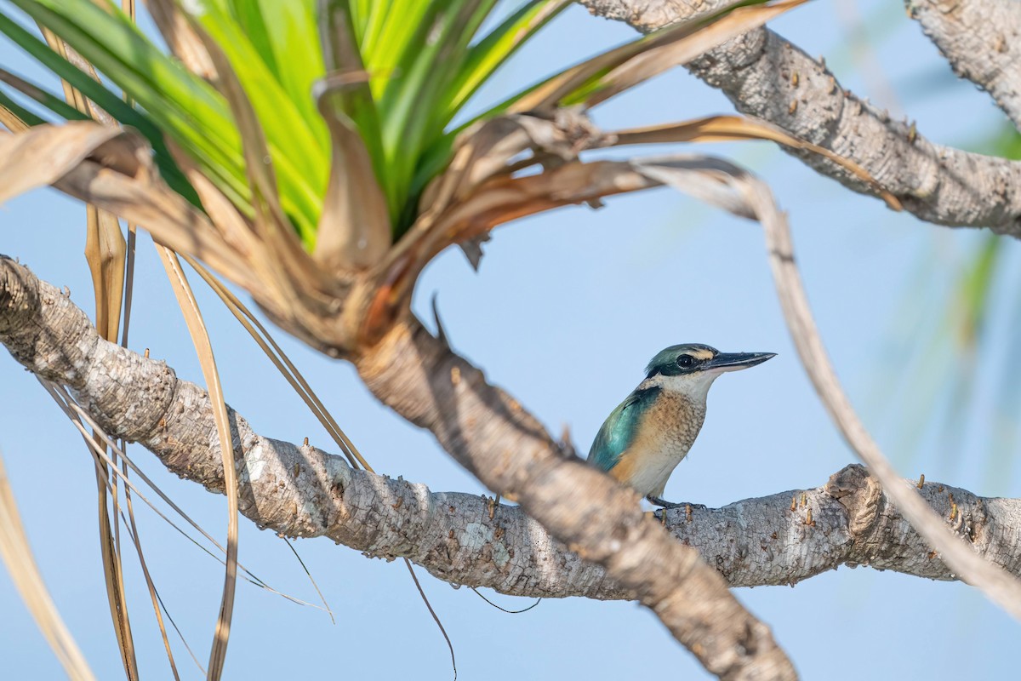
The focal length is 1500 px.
> how far is it pixel x=179, y=88 to the sacred kingfisher near x=664, y=416
1) 40 in
2) 85 in
3) 19 in
3
> Tell me whether the sacred kingfisher is closer to the camera than pixel x=961, y=209.
1) No
2) Yes
1
> Pixel x=624, y=74 closer than 30 in to the lens?
1) Yes
2) No
1
> How far back from the lens is pixel x=179, y=88?
1) 42 in
2) 10 in
3) 20 in
4) 87 in
3
> Camera-to-pixel x=493, y=172 range?
1) 5 in
2) 20 in
3) 10 in
2
> How long would a straight line from pixel x=624, y=74 to pixel x=961, y=209 be?
1) 8 in
2) 19 in
3) 12 in
3
